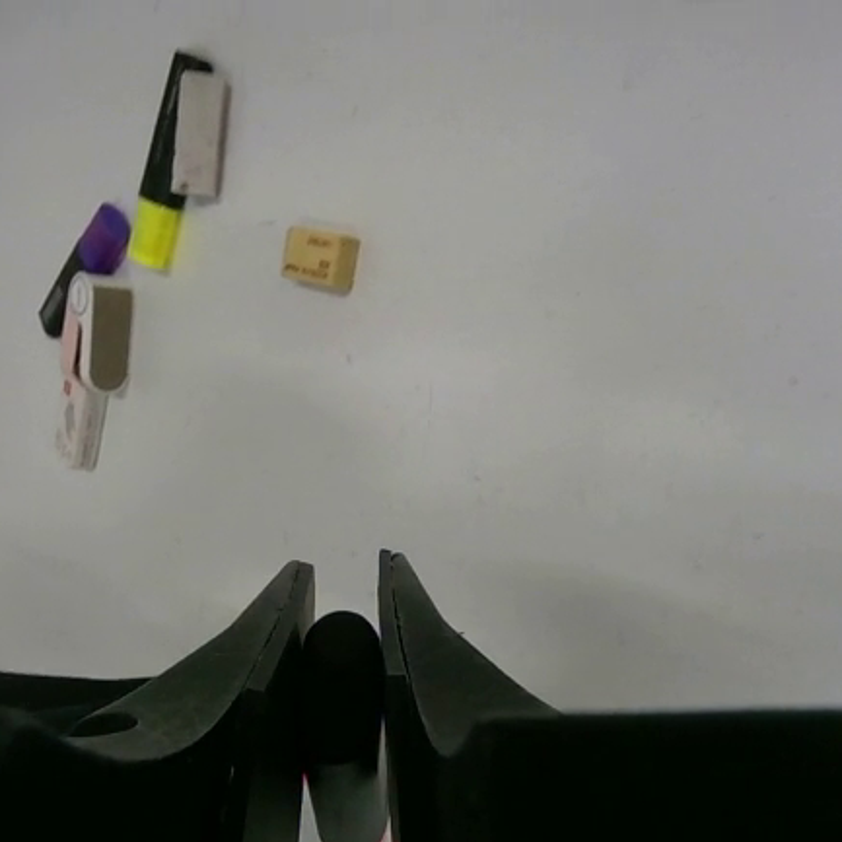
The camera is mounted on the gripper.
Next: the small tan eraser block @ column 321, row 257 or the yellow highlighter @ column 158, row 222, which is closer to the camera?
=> the small tan eraser block
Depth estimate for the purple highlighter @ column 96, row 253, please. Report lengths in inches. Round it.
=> 17 in
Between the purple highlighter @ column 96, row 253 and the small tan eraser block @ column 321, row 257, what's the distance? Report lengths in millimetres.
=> 176 mm
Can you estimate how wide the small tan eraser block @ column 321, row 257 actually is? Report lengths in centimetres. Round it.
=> 2 cm
